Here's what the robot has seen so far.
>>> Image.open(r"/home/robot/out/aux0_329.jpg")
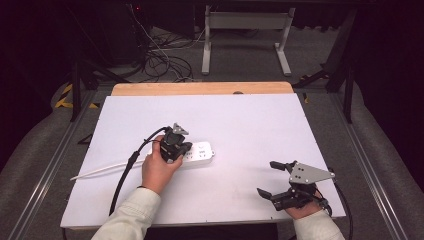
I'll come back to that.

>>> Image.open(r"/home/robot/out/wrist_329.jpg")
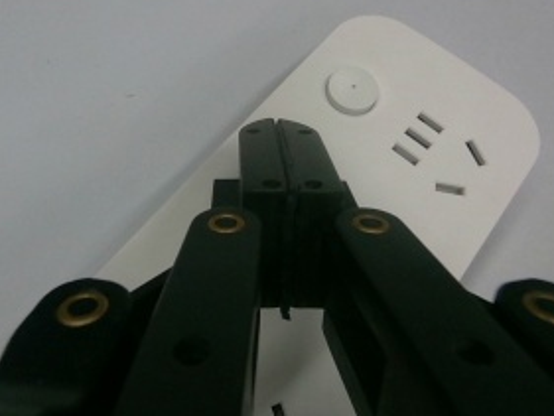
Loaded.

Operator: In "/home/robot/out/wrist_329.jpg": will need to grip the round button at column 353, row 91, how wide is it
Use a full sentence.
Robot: Side to side, the width of the round button at column 353, row 91 is about 1.5 centimetres.
